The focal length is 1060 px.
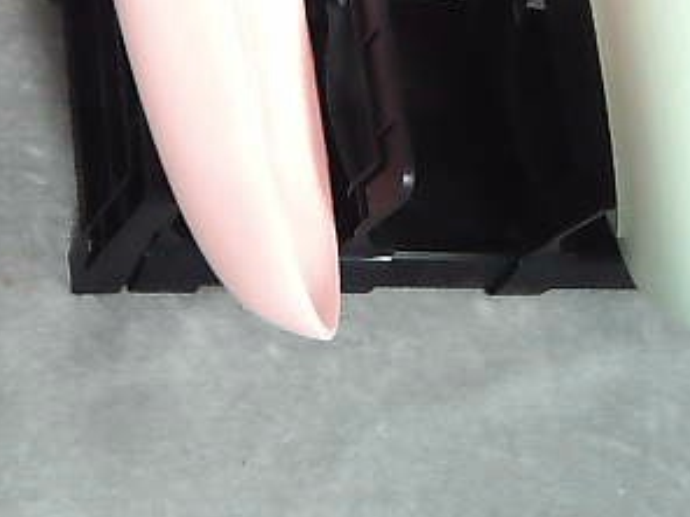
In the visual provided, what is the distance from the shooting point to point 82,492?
0.32m

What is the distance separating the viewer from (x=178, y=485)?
1.083ft

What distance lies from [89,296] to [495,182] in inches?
6.37

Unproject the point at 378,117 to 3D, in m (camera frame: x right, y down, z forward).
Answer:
(0.010, -0.043, 0.334)

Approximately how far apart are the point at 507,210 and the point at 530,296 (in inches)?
1.49

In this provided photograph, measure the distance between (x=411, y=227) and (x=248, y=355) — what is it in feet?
0.25

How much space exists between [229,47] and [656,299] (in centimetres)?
18.1

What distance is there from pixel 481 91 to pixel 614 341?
11.0 cm

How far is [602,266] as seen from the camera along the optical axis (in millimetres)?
411

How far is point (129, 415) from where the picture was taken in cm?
33.1

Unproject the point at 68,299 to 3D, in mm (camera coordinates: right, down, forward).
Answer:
(-89, 13, 335)

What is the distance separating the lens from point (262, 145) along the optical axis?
0.808 ft

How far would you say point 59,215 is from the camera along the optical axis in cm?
34.3

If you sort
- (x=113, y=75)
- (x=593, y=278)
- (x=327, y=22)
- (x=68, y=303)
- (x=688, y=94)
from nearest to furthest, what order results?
(x=688, y=94) → (x=113, y=75) → (x=68, y=303) → (x=327, y=22) → (x=593, y=278)

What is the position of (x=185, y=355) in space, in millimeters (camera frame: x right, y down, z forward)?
(-53, 32, 348)

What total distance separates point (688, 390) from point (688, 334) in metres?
0.02

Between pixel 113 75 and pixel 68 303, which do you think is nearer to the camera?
pixel 113 75

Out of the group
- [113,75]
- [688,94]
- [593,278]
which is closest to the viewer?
[688,94]

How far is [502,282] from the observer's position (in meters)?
0.41

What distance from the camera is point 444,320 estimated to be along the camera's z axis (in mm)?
400

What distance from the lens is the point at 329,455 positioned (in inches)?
14.14

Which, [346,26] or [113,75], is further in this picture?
[346,26]

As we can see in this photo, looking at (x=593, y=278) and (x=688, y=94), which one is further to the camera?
(x=593, y=278)
